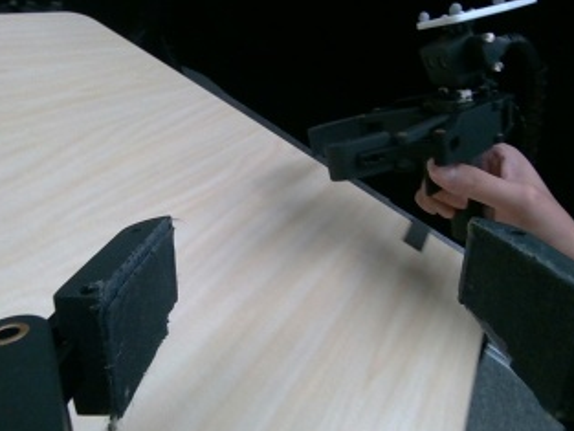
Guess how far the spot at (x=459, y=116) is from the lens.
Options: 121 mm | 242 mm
242 mm
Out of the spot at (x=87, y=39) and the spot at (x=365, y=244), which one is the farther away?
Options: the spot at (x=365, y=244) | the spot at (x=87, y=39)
the spot at (x=87, y=39)
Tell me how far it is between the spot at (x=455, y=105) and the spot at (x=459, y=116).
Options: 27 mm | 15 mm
27 mm
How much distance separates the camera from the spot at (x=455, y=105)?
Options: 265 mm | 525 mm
265 mm
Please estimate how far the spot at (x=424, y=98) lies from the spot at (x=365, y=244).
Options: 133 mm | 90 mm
133 mm
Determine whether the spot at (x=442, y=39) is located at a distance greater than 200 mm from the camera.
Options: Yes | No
Yes
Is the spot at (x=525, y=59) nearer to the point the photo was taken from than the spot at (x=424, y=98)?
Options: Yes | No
Yes
